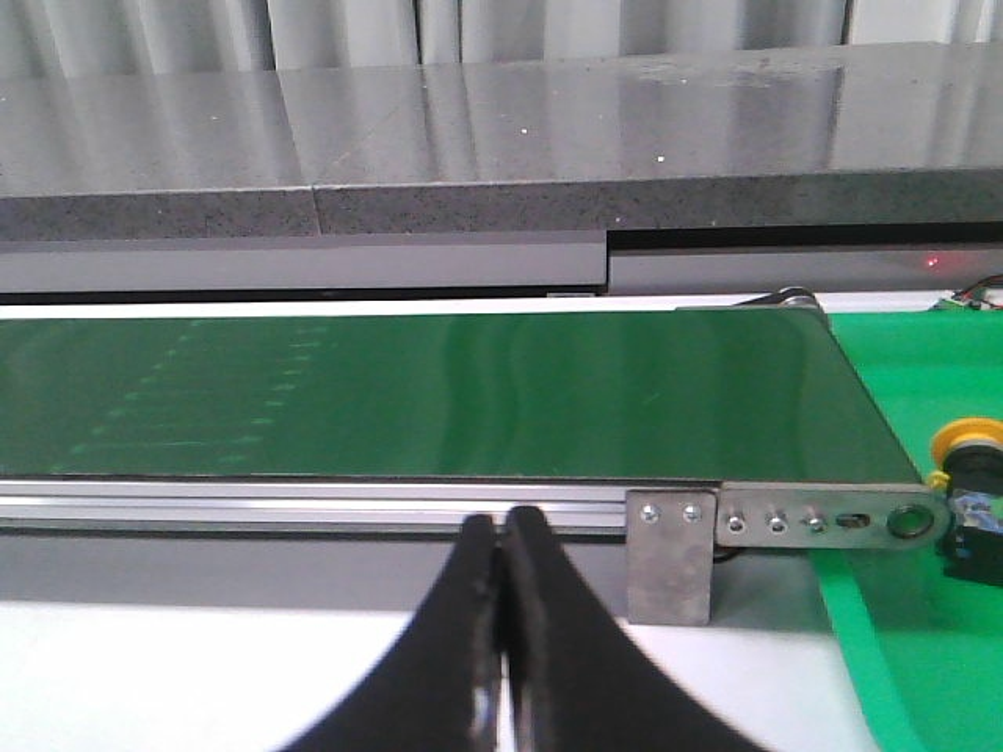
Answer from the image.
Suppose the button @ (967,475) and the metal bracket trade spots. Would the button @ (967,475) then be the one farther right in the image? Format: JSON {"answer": "no"}
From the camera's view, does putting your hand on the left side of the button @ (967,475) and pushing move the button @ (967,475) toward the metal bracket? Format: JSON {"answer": "no"}
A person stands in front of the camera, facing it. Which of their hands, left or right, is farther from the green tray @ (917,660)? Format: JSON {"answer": "right"}
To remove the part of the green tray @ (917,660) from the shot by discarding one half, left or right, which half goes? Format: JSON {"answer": "right"}
